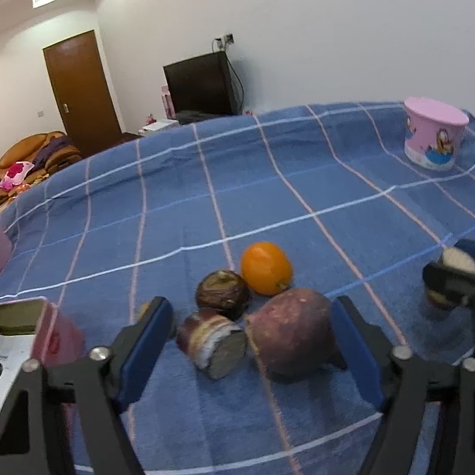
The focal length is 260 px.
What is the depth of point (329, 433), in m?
0.104
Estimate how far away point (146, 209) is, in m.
0.310
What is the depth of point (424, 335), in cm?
13.4
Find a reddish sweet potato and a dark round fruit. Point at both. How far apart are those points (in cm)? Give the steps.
Reddish sweet potato: pixel (290, 331), depth: about 11.8 cm
Dark round fruit: pixel (224, 294), depth: about 16.8 cm
Offset across the image: about 3.7 cm
Depth offset = 16.8 - 11.8 = 5.0 cm
Straight-line distance = sqrt(offset across the image^2 + depth offset^2) = sqrt(3.7^2 + 5.0^2) = 6.2 cm
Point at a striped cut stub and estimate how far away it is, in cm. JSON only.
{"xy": [211, 344], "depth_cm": 12.9}
